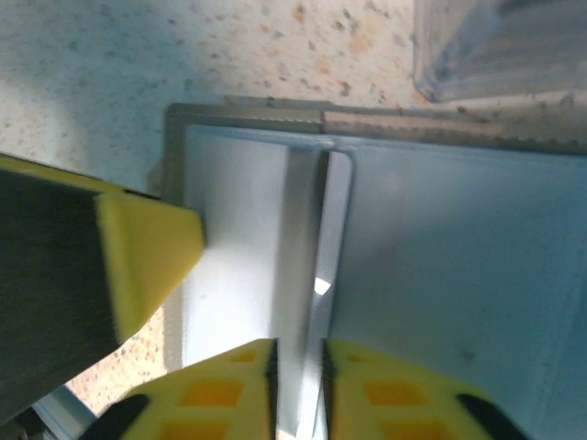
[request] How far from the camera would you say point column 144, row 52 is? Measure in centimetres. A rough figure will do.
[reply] 13 centimetres
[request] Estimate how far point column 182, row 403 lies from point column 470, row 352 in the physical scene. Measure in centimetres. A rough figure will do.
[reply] 6 centimetres
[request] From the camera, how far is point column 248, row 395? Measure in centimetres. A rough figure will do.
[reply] 6 centimetres
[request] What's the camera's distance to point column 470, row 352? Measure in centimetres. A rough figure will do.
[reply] 8 centimetres
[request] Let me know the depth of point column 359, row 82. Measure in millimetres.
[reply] 92 millimetres
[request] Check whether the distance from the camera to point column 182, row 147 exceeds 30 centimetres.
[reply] no
